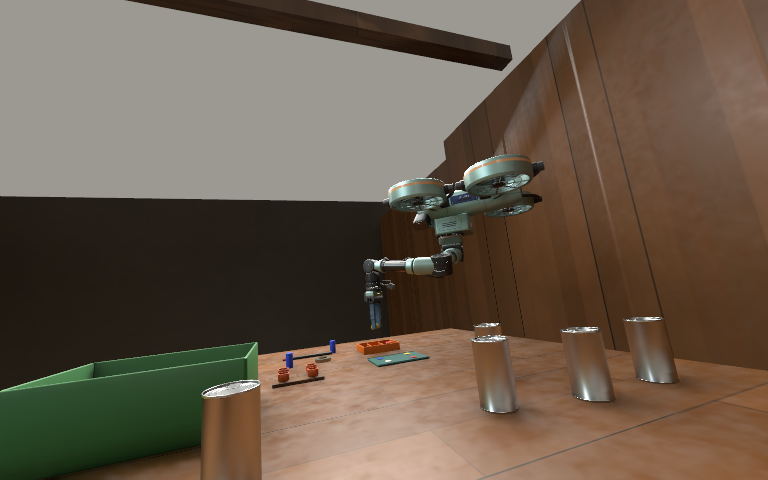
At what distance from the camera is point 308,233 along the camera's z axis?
242.17 inches

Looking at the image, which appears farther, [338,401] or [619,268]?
[619,268]

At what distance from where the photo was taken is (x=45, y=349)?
455.8 cm

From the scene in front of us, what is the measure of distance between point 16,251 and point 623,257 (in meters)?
7.669

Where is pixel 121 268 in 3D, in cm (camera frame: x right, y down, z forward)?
(-440.8, 47.9, 505.6)

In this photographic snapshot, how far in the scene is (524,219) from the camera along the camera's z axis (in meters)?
2.370

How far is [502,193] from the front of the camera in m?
1.253

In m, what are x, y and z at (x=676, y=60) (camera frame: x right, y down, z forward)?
(1.402, -0.861, 1.443)

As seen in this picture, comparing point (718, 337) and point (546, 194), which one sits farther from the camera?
point (546, 194)

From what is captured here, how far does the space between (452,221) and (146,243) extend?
19.325 ft

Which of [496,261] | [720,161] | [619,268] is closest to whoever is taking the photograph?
[720,161]

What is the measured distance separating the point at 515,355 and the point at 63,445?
3.310 feet

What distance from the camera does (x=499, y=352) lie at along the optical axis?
532 mm

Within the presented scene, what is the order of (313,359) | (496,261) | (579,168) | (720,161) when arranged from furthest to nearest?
1. (496,261)
2. (579,168)
3. (720,161)
4. (313,359)

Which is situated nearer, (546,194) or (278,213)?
(546,194)

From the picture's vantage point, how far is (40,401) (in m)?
0.451

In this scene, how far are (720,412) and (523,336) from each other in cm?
212.0

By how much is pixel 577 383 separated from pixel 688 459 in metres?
0.202

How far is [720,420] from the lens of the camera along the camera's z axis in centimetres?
42.7

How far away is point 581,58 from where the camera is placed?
1.892 m

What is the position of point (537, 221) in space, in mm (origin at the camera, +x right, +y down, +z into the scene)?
(1147, -138, 2250)

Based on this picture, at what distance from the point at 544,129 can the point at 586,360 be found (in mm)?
2076

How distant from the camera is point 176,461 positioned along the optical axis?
0.455 m
